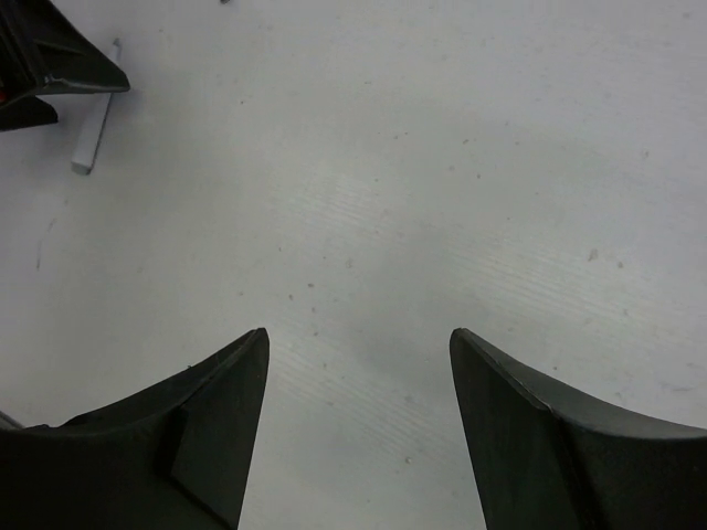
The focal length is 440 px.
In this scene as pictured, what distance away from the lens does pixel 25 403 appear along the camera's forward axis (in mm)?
327

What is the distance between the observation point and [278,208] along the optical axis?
0.964ft

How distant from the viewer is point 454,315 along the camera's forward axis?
0.26m

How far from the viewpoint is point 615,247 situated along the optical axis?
24.2 cm

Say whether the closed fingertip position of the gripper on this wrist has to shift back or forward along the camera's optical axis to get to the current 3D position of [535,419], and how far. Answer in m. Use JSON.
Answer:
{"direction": "back", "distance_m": 0.068}

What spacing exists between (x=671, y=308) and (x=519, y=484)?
198 mm

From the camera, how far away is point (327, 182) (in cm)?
28.8

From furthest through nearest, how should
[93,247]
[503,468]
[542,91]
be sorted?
[93,247]
[542,91]
[503,468]

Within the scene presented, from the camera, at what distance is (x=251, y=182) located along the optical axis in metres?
0.30

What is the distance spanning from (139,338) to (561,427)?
307mm

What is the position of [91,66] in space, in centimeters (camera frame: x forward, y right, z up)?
(28.1, -17.8, 13.5)

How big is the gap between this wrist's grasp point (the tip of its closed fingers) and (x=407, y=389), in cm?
12.6

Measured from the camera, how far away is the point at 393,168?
0.28m

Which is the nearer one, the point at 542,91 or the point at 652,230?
the point at 652,230

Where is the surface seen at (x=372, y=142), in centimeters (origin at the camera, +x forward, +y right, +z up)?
(28.3, 0.7, 8.4)

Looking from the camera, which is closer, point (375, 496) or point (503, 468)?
point (503, 468)

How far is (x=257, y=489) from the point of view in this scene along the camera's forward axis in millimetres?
276

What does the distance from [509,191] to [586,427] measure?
0.689ft

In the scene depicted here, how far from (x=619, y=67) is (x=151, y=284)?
0.33m

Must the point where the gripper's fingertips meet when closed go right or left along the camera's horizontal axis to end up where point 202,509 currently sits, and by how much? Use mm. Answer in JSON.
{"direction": "left", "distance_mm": 31}

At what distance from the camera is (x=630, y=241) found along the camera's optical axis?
240mm

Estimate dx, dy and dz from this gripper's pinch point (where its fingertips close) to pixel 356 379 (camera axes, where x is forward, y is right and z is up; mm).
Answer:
(119, -2, -48)

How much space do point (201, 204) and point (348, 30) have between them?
15.9cm

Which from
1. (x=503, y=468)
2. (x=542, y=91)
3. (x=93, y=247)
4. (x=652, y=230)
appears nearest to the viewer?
(x=503, y=468)

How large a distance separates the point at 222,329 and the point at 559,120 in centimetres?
25.1

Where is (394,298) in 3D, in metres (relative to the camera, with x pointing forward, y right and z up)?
(0.268, 0.020, -0.016)

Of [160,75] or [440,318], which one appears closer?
[440,318]
